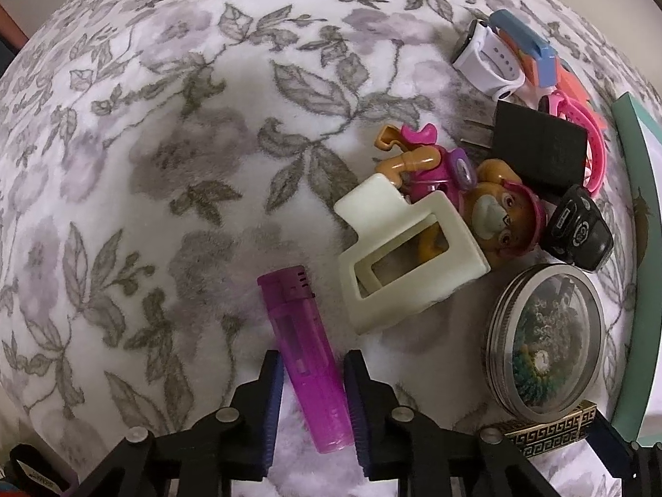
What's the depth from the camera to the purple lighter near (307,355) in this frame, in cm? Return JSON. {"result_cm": 11.3}
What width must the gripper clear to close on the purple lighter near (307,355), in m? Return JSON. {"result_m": 0.019}
